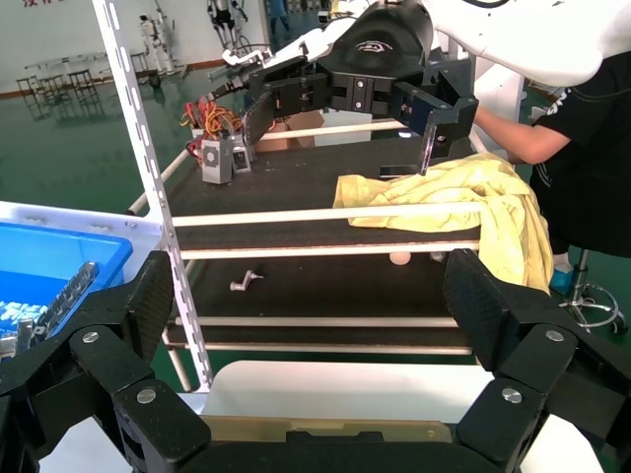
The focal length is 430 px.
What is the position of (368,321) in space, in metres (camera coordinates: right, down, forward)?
(0.164, 0.271, 1.376)

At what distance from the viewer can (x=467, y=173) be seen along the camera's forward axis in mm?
1298

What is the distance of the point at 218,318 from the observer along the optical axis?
4.550 ft

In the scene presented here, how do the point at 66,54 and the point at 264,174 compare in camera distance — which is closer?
the point at 264,174

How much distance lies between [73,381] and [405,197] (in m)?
1.226

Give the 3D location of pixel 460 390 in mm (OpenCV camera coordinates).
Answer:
(257, 275, 779)

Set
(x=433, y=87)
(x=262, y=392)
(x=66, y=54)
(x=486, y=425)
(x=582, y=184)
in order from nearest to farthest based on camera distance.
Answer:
(x=486, y=425)
(x=433, y=87)
(x=262, y=392)
(x=582, y=184)
(x=66, y=54)

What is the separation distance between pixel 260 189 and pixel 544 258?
88.2 centimetres

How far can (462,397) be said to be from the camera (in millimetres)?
767

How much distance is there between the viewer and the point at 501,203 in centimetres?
117.3

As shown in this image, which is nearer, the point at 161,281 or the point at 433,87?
the point at 161,281

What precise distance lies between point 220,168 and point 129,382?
150.6 centimetres

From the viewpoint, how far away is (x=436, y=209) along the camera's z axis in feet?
3.819

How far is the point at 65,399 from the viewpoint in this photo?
96mm

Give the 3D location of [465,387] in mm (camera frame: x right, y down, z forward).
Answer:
(268, 272, 786)

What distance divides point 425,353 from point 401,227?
410mm

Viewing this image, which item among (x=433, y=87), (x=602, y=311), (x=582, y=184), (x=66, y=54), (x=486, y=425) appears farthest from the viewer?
(x=66, y=54)

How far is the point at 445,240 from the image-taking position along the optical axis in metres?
1.163

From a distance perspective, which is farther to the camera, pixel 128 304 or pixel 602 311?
pixel 602 311

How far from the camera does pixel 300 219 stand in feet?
4.051

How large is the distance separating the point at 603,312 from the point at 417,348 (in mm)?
1049

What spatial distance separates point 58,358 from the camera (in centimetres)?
10.1

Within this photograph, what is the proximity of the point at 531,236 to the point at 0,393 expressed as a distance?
1.281 m
